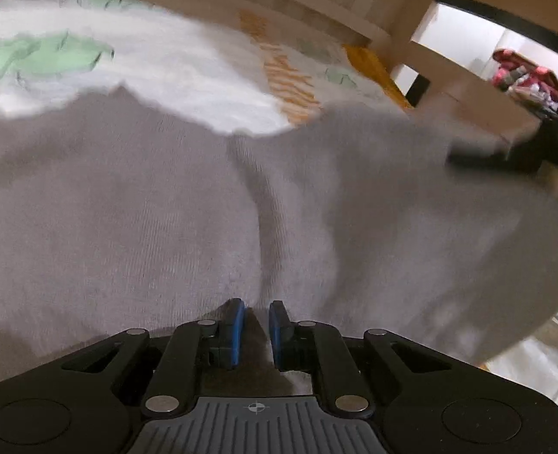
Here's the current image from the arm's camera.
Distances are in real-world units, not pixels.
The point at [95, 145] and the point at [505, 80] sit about 62.9 inches from each other.
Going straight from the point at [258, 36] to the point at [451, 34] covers 41.2 inches.
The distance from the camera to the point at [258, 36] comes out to 31.5 inches.
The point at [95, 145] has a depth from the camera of 6.7 inches.
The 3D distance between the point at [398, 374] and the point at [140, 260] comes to 4.8 inches.
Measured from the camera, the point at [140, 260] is 5.6 inches away.
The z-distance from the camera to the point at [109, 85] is 11.7 inches.
